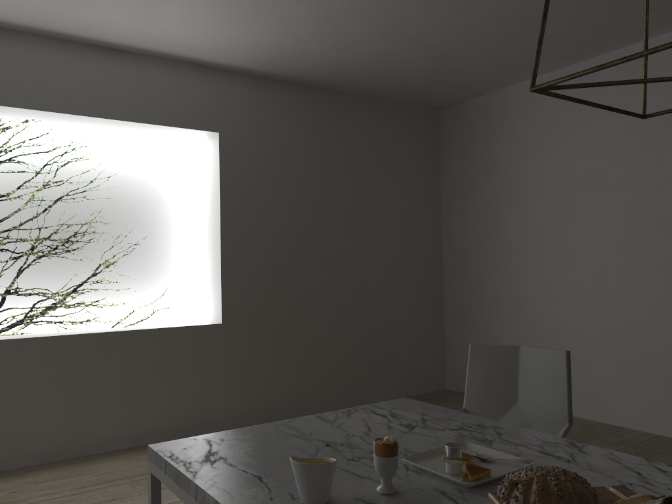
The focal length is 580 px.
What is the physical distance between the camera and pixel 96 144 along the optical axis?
3.80 m

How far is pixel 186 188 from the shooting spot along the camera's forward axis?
13.5 ft

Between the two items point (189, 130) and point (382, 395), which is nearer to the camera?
point (189, 130)

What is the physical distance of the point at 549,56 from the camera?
12.3ft

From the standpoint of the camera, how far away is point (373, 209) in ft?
14.9

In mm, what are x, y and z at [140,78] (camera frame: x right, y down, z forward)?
(-1198, -1065, 3571)

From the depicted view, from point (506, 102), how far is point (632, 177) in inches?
46.5

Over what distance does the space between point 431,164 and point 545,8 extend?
4.15 meters

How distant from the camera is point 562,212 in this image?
4.00m

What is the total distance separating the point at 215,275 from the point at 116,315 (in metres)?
0.69

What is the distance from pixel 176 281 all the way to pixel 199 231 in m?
0.39

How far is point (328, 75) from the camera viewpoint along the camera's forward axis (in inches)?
159

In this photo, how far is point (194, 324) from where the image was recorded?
3778mm

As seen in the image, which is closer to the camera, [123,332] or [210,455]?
[210,455]

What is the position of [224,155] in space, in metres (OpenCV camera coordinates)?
(-0.74, -0.64, 3.86)

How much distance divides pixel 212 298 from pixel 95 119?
1341 mm

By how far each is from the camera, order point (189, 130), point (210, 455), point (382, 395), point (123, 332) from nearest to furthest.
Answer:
1. point (210, 455)
2. point (123, 332)
3. point (189, 130)
4. point (382, 395)

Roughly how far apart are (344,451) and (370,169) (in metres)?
3.35

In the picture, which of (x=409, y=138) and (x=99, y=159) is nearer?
(x=99, y=159)

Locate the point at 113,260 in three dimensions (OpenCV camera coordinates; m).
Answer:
(-1.47, 0.05, 3.83)

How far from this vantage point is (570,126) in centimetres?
394

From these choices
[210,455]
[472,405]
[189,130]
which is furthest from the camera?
[189,130]

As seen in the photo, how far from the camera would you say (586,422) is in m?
3.76
